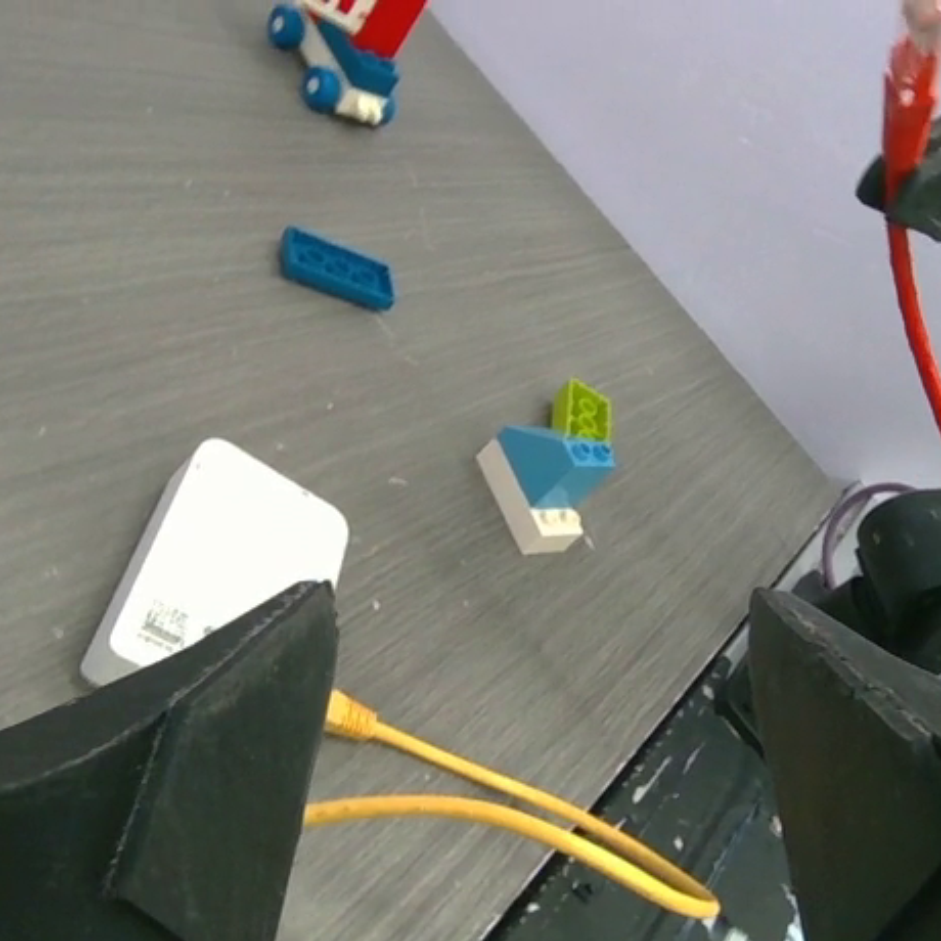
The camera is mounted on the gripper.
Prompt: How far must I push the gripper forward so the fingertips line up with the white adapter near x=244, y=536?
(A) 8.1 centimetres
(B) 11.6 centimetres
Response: B

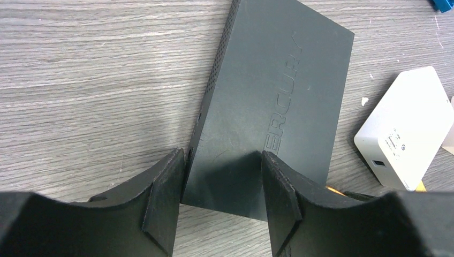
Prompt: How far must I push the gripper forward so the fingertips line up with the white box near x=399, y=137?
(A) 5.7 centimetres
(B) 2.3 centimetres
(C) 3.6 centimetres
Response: C

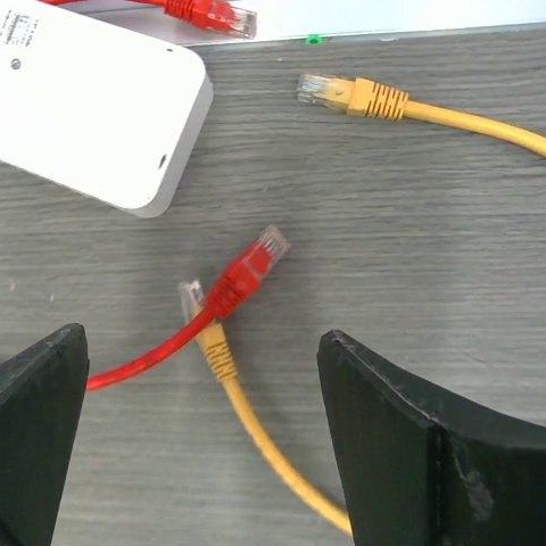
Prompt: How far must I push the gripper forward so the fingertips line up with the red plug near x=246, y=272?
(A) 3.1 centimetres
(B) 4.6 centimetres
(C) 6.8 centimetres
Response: B

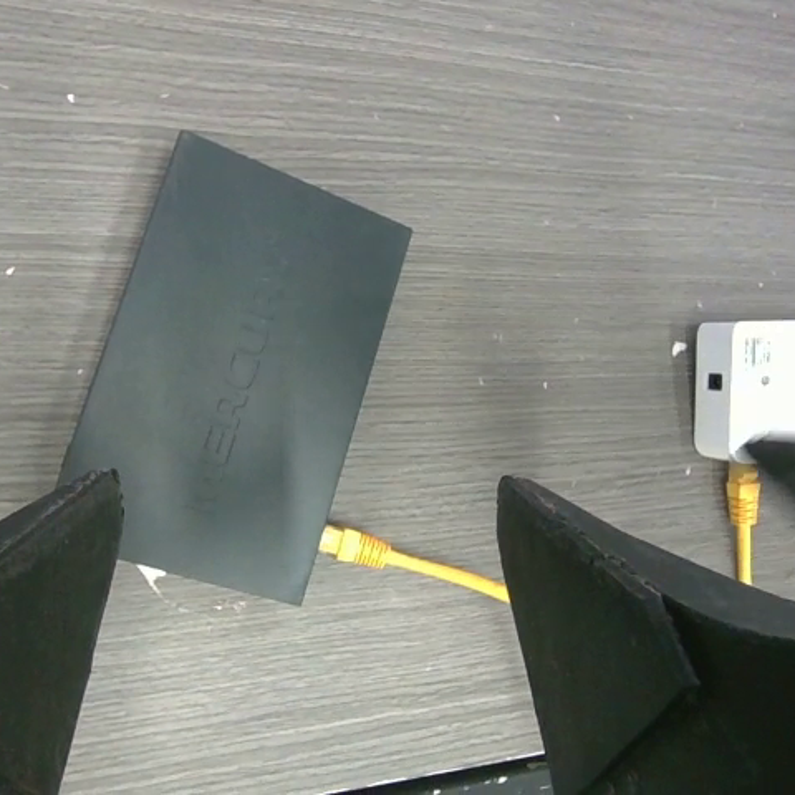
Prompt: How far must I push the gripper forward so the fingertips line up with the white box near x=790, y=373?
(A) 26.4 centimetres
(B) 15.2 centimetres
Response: B

